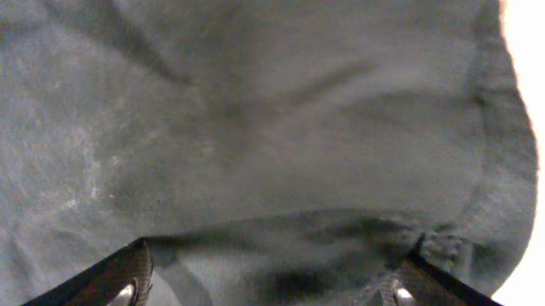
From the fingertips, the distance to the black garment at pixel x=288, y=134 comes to 4 centimeters.
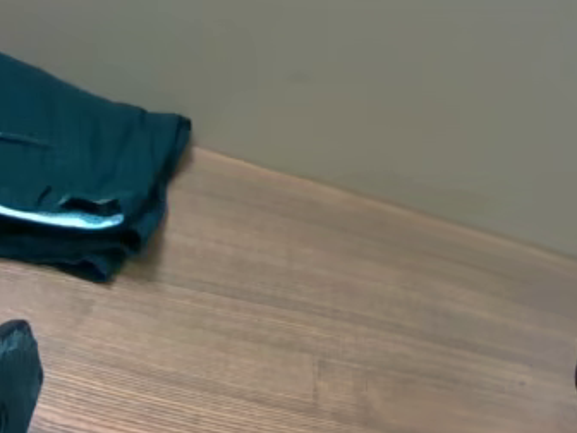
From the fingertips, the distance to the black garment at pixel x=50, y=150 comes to 43 centimeters.
